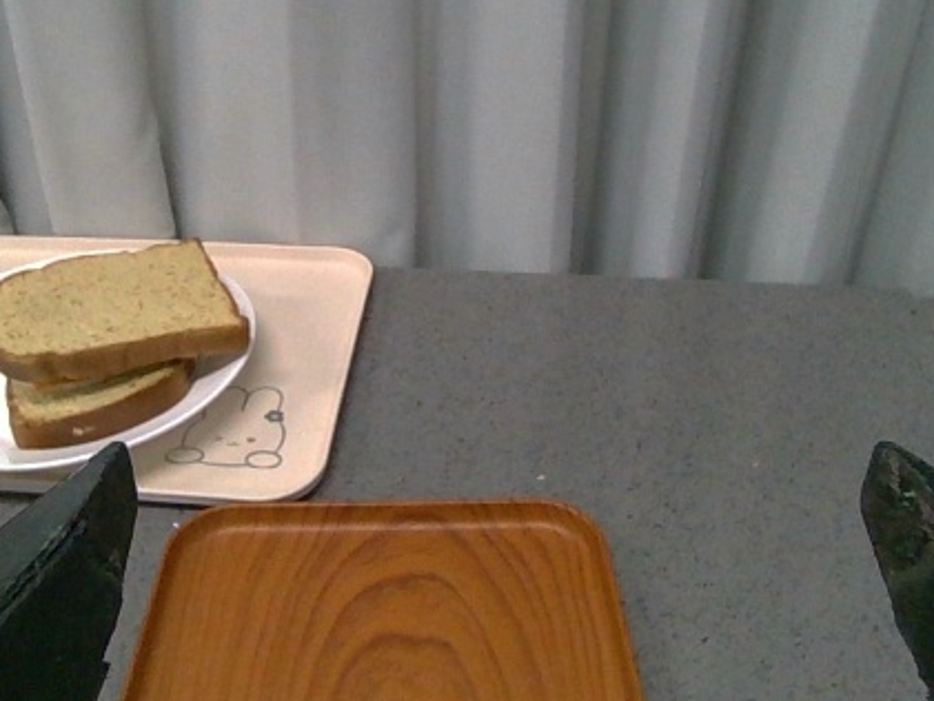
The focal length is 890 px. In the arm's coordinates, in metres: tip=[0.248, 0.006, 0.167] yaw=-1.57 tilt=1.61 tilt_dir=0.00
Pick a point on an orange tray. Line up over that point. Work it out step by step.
Orange tray: at (331, 644)
Going straight down, the gripper lands: below the image
Gap right in the image ~ -0.051 m
Gap up in the image ~ 0.195 m
Image right, in the arm's axes = (cos(yaw), sin(yaw)) = (cos(-1.57), sin(-1.57)) = (0.001, -1.000)
Image up, in the arm's axes = (-sin(yaw), cos(yaw)) = (1.000, 0.001)
Move = gap right * image right + gap up * image up = -0.051 * (0.001, -1.000) + 0.195 * (1.000, 0.001) = (0.195, 0.051) m
New position = tip + move = (0.248, 0.006) + (0.195, 0.051) = (0.443, 0.057) m
Length of the move = sqrt(0.195**2 + 0.051**2) = 0.202 m
Lined up already (within 0.02 m)? 0.202 >= 0.02, so no
